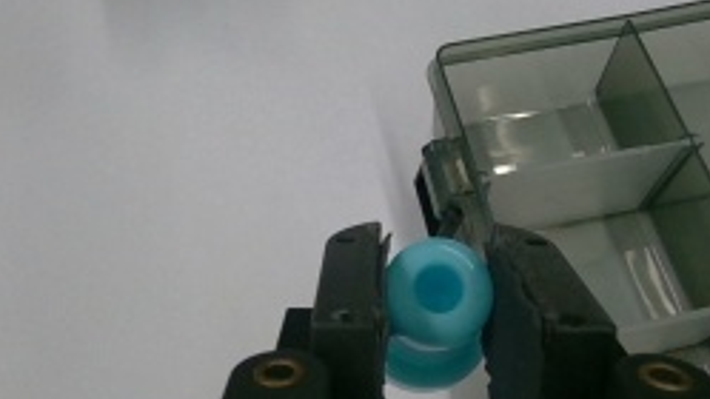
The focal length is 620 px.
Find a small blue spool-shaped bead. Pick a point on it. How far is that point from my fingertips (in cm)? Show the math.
Where the fingertips would meet: pixel (421, 264), depth ~ 11.2 cm
Small blue spool-shaped bead: pixel (434, 312), depth ~ 9.5 cm
Ahead = object depth - fingertip depth = 9.5 - 11.2 = -1.7 cm
Right of the fingertips ~ 0.1 cm
Down from the fingertips ~ 0.6 cm
Total distance = sqrt(ahead**2 + right**2 + down**2) = sqrt((-1.7)**2 + 0.1**2 + 0.6**2) = 1.8 cm
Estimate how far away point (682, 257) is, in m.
0.19
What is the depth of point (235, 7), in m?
0.26
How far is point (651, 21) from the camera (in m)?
0.20
